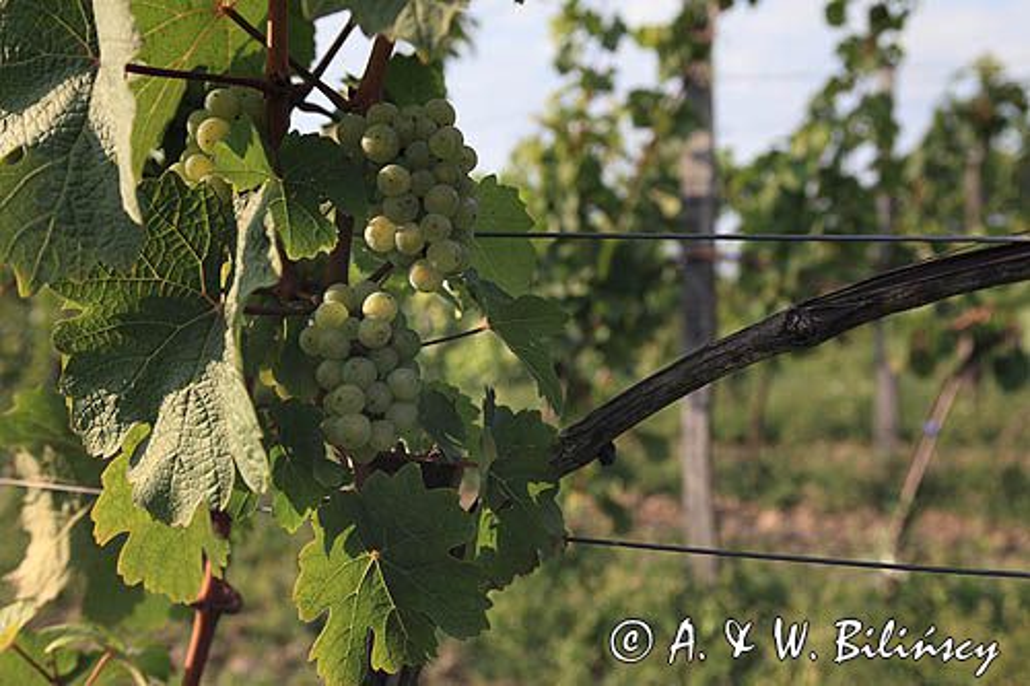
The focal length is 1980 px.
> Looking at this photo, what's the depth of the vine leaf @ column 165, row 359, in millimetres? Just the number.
994
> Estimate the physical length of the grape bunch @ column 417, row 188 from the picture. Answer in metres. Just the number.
0.098
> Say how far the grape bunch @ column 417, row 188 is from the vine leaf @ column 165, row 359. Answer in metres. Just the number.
0.155
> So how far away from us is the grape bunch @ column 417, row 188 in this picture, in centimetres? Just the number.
102.0
